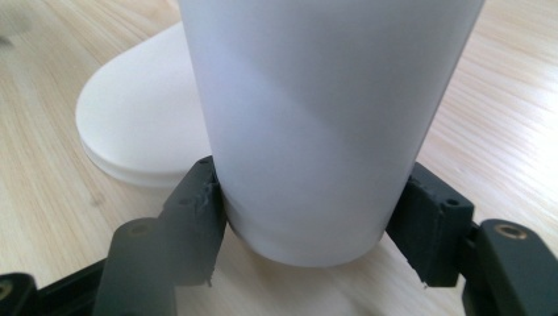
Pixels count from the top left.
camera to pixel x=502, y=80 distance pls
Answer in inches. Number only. 6.8
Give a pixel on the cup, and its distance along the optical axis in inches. x=323, y=119, 2.0 in
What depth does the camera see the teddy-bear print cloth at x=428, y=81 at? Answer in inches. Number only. No teddy-bear print cloth in this image.
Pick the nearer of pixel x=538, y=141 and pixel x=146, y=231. pixel x=146, y=231
